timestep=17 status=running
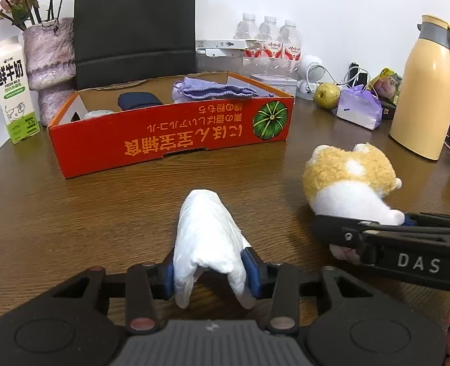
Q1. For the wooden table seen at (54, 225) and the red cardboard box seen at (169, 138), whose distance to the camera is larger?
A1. the red cardboard box

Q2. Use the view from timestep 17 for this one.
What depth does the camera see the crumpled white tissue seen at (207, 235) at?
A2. approximately 117 millimeters

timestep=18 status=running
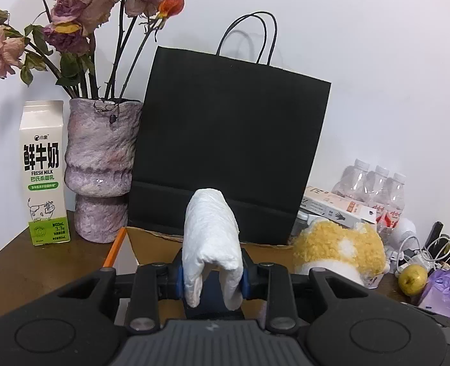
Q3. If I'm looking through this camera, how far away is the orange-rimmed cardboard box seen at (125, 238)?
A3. approximately 299 millimeters

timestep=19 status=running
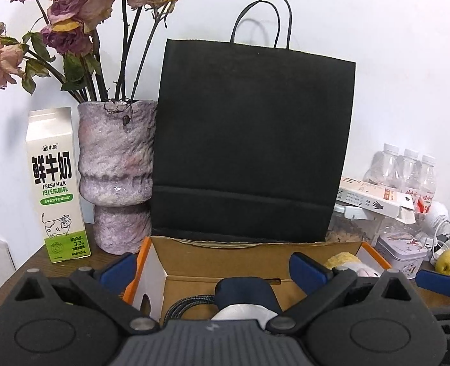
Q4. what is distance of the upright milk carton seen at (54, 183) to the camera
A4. approximately 271 millimeters

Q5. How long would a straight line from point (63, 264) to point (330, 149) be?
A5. approximately 427 millimeters

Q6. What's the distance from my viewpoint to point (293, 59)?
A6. approximately 265 millimeters

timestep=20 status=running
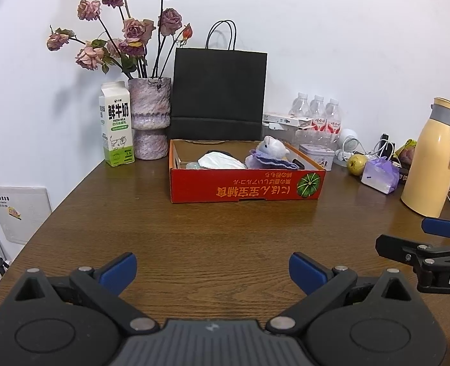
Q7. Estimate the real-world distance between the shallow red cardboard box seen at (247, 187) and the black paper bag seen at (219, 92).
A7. approximately 305 millimeters

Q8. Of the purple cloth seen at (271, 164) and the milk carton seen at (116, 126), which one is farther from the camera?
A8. the milk carton

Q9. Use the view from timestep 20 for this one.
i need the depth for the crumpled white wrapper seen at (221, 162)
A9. approximately 510 millimeters

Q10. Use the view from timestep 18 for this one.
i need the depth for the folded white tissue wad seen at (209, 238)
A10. approximately 115 millimeters

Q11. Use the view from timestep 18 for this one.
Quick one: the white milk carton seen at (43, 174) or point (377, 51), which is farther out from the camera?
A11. point (377, 51)

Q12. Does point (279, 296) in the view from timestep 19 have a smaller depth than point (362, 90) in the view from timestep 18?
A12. yep

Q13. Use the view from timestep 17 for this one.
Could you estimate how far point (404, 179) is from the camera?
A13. approximately 295 millimeters

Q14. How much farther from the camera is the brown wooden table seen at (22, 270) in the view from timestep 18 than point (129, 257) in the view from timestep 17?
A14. 72 millimeters

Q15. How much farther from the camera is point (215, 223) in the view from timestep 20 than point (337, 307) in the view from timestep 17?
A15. 339 millimeters

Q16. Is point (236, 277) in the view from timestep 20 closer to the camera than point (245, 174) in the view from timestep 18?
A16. yep

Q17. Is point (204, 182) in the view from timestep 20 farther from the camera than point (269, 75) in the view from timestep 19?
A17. yep

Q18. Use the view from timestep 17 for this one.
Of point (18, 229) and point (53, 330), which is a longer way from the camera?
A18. point (18, 229)

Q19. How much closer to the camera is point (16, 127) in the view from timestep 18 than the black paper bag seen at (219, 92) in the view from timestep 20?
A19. 225 millimeters

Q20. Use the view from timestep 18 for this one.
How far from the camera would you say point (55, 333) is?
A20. approximately 42 millimeters

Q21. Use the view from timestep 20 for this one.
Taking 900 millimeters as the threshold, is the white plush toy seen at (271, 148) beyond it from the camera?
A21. nope

